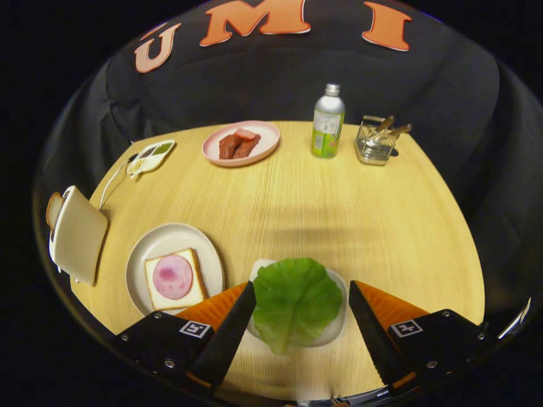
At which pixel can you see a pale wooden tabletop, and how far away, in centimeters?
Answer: (x=287, y=209), 31.4 centimetres
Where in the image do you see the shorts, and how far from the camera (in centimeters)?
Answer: not in view
